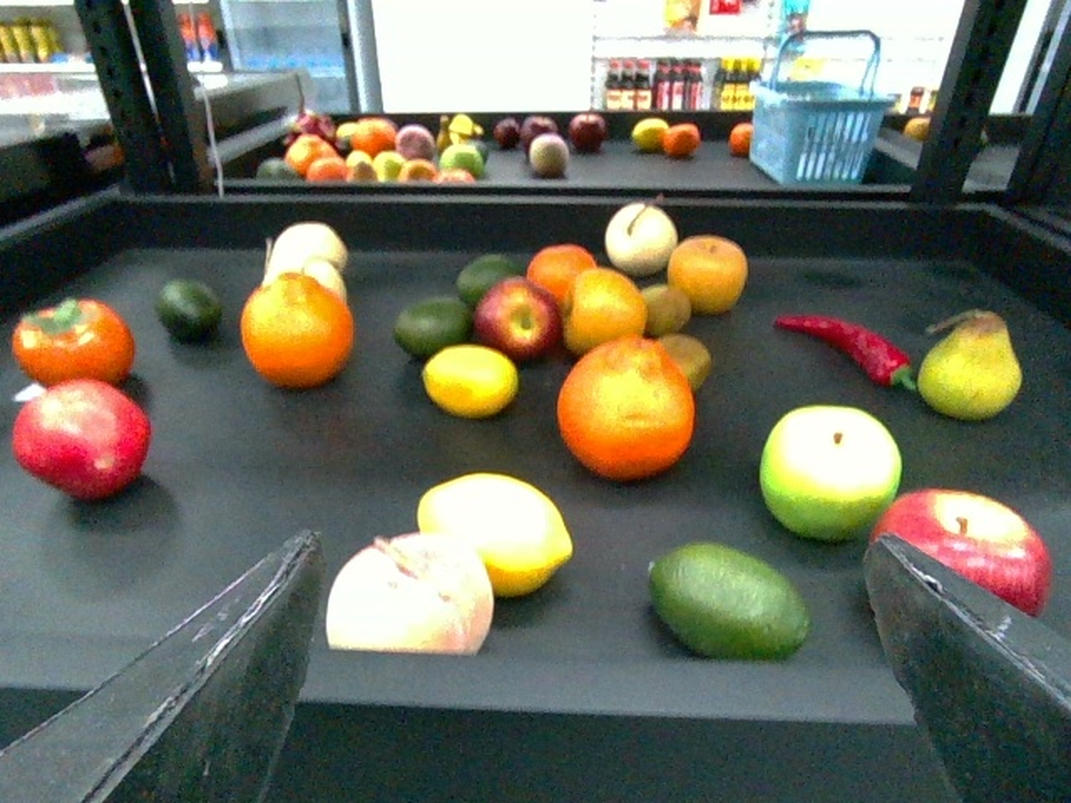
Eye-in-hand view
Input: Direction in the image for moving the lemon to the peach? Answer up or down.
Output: Down
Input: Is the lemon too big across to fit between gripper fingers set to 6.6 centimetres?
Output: Yes
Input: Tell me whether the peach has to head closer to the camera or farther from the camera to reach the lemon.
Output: Farther
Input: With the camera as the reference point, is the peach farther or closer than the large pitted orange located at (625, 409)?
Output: Closer
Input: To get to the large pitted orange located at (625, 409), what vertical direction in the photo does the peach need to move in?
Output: Up
